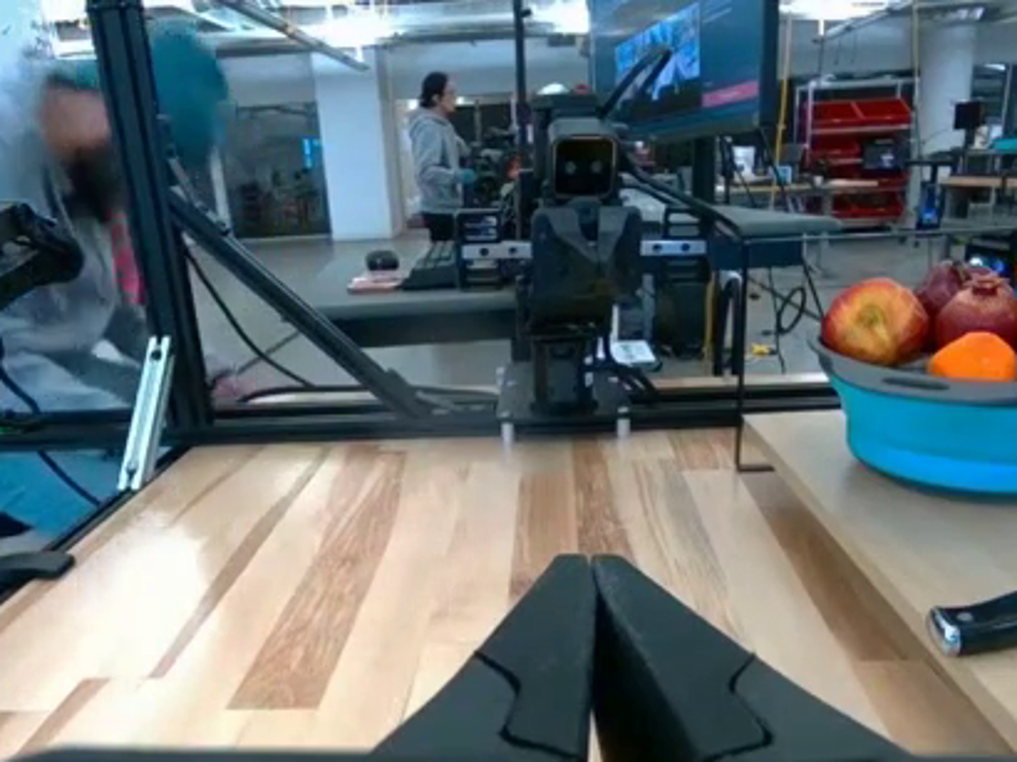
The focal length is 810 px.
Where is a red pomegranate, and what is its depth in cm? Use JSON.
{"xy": [985, 309], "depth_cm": 47.2}
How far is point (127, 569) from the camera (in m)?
0.53
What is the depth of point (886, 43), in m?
3.91
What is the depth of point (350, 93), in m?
3.93
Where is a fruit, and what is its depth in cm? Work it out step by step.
Location: (874, 323)
Opposite edges: (835, 301), (921, 344)
Apparent span = √((921 - 835)² + (344 - 301)²) = 96 px
Real span ≈ 5.9 cm
Distance from the camera = focal length × real span / apparent span = 810 × 5.9 / 96 = 49.8 cm
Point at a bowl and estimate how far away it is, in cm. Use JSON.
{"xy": [946, 433], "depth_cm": 45.4}
